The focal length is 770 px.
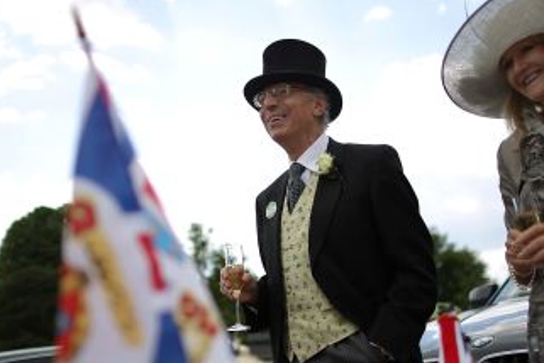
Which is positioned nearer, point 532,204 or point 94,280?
point 94,280

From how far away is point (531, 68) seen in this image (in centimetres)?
280

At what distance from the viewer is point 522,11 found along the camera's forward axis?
2.84 meters

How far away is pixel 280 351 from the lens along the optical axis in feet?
10.9

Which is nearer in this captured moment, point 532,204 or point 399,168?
point 532,204

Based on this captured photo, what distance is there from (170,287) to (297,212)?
7.89 ft

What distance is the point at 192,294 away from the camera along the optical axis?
117 centimetres

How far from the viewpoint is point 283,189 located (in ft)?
12.1

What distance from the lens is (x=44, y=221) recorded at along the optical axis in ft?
122

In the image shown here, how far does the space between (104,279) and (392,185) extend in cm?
243

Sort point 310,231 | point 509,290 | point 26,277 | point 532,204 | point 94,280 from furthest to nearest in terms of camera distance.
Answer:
point 26,277
point 509,290
point 310,231
point 532,204
point 94,280

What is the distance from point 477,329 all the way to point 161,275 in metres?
3.67

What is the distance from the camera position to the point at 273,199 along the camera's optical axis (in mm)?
3707

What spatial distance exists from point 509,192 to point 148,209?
1966mm

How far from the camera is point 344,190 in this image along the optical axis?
3.38 metres

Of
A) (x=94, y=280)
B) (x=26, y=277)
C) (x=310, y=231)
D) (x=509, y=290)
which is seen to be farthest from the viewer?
(x=26, y=277)

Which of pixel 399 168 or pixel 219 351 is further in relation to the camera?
pixel 399 168

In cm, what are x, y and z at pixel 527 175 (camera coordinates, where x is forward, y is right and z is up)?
(272, 88, 2)

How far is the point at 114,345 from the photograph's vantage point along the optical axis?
3.29 ft

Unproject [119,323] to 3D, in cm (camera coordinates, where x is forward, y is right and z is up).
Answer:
(101, -21, -19)

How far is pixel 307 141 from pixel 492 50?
3.24ft

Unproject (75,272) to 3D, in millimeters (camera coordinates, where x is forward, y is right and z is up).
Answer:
(1035, -270, -124)

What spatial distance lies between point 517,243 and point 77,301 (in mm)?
1734
